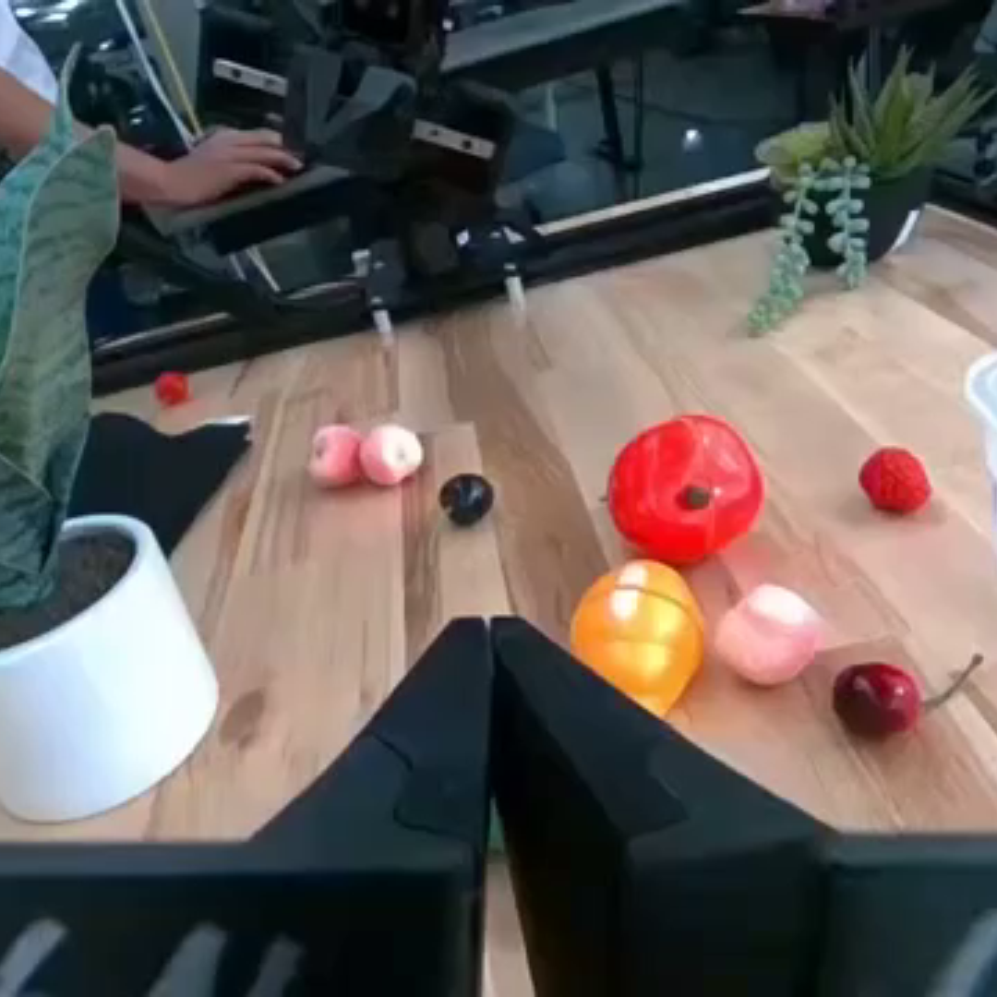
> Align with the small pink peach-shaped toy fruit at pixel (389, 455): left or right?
The small pink peach-shaped toy fruit at pixel (389, 455)? left.
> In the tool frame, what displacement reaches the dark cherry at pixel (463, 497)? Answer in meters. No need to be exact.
In the end effector's own frame, reaching the dark cherry at pixel (463, 497) takes a move of 0.01m right, 0.09m down and 0.31m forward.
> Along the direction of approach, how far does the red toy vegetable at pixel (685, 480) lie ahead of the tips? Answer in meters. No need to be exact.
The red toy vegetable at pixel (685, 480): 0.23m.
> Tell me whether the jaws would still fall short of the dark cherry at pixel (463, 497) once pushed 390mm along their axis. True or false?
false
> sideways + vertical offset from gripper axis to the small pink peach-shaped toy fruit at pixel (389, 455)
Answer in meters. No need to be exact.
The in-plane displacement from the gripper axis to the small pink peach-shaped toy fruit at pixel (389, 455) amounts to 0.02m left and 0.09m down.
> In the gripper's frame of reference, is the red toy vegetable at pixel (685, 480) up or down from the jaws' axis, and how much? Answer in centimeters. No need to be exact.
For the arm to point straight at the red toy vegetable at pixel (685, 480), its up/down shift in the gripper's own frame is 6cm down.
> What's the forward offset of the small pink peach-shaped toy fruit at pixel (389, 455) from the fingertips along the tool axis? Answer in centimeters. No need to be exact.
Still 36cm.
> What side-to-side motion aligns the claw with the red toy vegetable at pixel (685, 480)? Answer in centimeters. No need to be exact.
9cm right, approximately.
